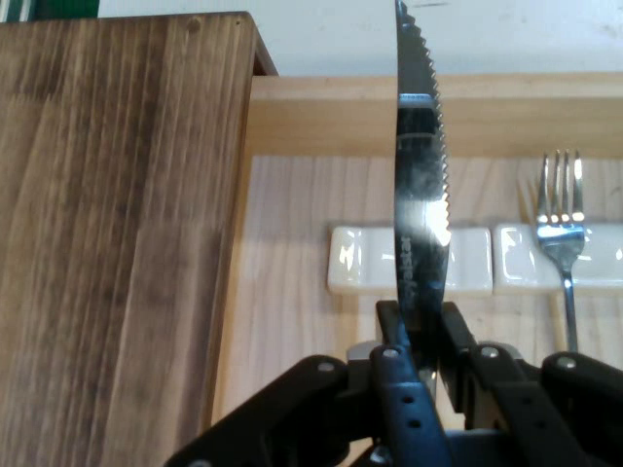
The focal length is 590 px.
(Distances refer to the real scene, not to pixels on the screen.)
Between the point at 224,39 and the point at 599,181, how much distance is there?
25.9cm

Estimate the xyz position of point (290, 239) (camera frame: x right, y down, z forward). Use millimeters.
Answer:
(-16, 5, 423)

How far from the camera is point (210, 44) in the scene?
13.67 inches

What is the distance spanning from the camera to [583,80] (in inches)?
12.62

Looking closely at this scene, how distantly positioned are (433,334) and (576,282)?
22.9 cm

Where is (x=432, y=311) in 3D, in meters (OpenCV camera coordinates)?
(0.035, 0.023, 0.172)

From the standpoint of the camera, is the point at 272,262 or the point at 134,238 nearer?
the point at 134,238

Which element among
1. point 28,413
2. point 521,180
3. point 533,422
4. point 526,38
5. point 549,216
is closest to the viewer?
point 533,422

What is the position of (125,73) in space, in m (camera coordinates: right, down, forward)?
(-0.111, -0.095, 0.351)

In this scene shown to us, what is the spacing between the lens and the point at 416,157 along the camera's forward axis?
0.168 m

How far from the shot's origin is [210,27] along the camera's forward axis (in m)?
0.351

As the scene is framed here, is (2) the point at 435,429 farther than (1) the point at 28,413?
No

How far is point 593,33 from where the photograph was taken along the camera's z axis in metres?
0.444

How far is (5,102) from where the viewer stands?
0.359 meters

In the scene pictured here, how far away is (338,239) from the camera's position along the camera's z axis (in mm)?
398

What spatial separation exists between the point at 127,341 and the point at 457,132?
23.4 cm

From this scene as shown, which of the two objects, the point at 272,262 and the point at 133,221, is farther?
the point at 272,262

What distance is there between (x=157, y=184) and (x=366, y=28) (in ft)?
0.799

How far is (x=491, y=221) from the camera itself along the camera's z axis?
40.0 cm

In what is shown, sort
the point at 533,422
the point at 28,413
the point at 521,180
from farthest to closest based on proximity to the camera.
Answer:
the point at 521,180, the point at 28,413, the point at 533,422

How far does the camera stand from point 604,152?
38.7 cm

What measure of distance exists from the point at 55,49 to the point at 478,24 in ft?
1.008

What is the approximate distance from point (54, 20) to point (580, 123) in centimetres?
32.6
